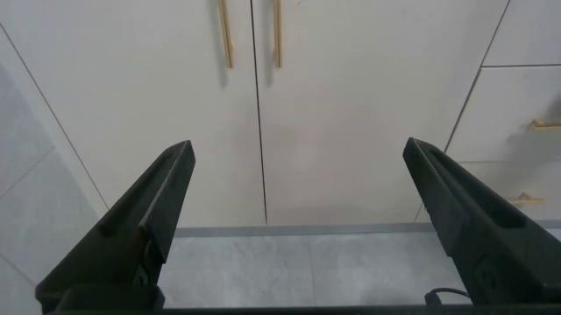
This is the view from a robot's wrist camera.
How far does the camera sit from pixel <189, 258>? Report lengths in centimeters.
Roughly 82.8 cm
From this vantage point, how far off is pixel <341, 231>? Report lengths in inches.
Roughly 34.4 in
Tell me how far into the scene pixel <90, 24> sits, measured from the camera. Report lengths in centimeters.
Roughly 45.2 cm
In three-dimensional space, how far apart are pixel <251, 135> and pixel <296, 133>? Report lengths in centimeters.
Roughly 9.5 cm
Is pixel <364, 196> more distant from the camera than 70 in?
No
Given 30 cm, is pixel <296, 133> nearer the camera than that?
No
